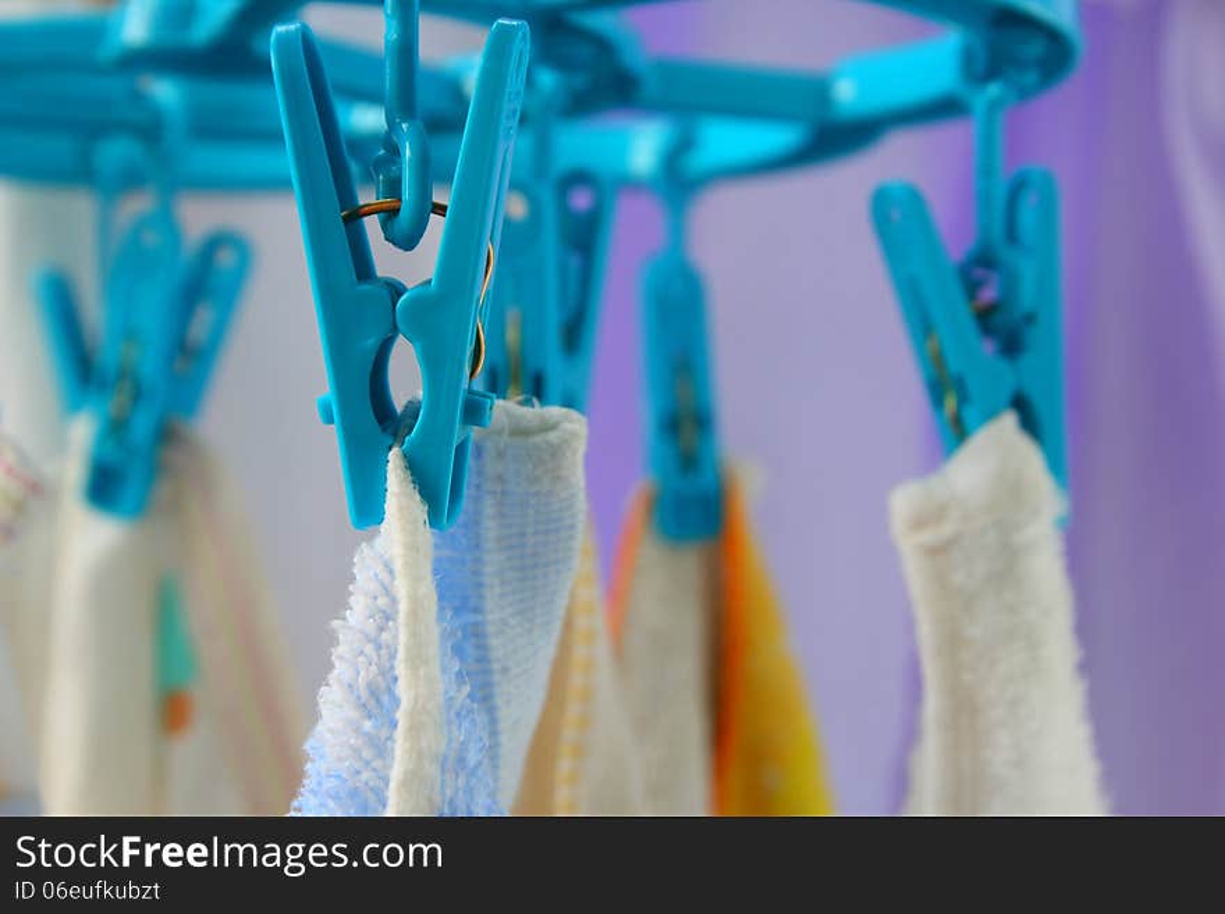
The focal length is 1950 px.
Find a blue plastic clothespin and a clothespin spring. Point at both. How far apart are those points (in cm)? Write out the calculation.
Blue plastic clothespin: pixel (389, 303), depth ≈ 26.4 cm
Clothespin spring: pixel (443, 214), depth ≈ 26.8 cm
Difference across the image ≈ 1.4 cm
Depth difference = 26.8 - 26.4 = 0.4 cm
Straight-line distance = sqrt(difference across the image^2 + depth difference^2) = sqrt(1.4^2 + 0.4^2) = 1.5 cm
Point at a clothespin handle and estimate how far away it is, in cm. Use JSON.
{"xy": [462, 278], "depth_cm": 26.1}
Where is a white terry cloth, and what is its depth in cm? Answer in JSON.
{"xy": [453, 630], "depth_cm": 28.7}
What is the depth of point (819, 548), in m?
0.591
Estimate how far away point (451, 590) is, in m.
0.292
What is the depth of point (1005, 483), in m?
0.348
